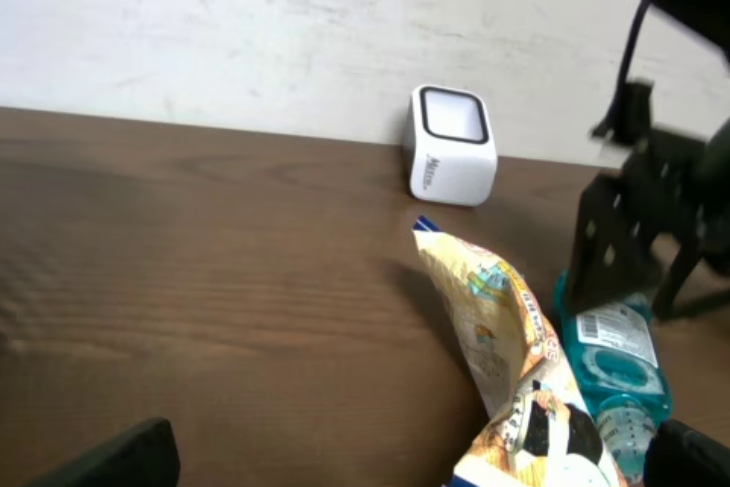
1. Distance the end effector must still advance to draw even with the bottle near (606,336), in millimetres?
220 mm
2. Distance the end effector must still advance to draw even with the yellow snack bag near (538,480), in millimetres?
79 mm
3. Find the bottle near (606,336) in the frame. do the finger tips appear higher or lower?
lower
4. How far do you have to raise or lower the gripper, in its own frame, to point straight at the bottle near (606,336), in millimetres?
118 mm down
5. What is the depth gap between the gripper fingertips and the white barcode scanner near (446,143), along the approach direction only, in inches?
16.9 in
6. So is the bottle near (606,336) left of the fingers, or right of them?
right
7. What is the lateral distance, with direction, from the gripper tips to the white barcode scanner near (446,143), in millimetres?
38 mm right
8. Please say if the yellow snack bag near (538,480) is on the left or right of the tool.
right
